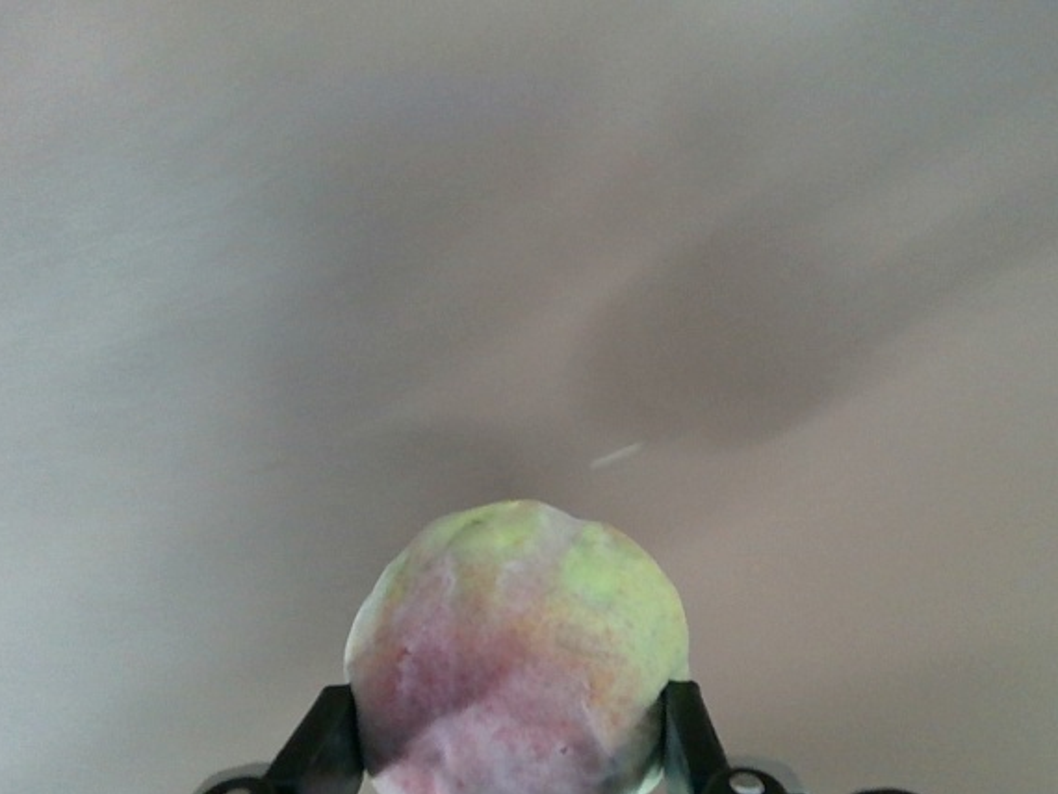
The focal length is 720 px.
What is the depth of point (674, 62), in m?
0.19
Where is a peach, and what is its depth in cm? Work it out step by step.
Location: (518, 644)
Endpoints: (384, 571), (652, 785)
Size in the image = √((652 − 384)² + (785 − 571)²) = 343 px
Actual size ≈ 7.0 cm
Depth = focal length × actual size / size in the image = 720 × 7.0 / 343 = 14.7 cm
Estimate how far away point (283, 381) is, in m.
0.24
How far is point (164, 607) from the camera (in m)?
0.31
